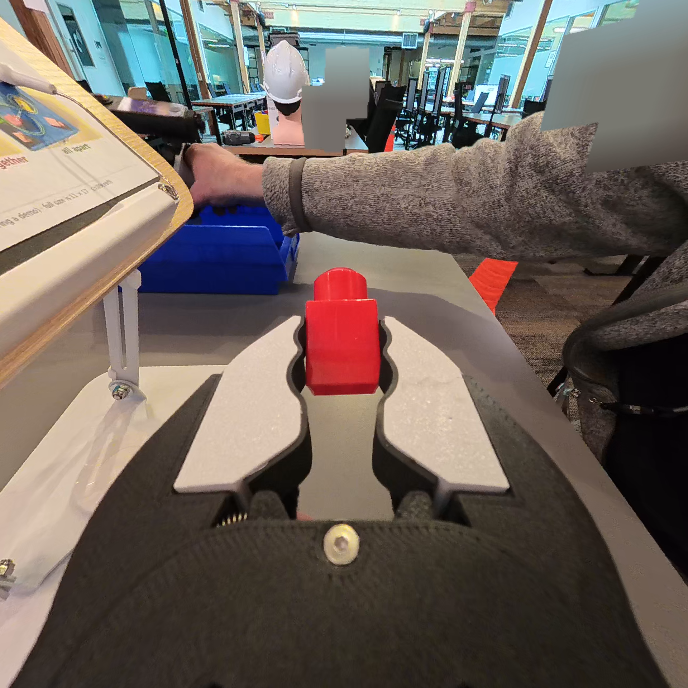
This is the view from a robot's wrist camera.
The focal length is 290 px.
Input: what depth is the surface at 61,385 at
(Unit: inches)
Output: around 11.3 in
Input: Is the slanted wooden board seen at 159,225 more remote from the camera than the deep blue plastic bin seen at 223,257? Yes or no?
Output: no
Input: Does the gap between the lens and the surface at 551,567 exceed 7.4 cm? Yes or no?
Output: no
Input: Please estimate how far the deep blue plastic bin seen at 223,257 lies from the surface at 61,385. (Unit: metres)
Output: around 0.214 m
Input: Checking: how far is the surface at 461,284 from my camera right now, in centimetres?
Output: around 45.5 cm
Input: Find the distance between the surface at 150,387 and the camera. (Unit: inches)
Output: around 11.1 in
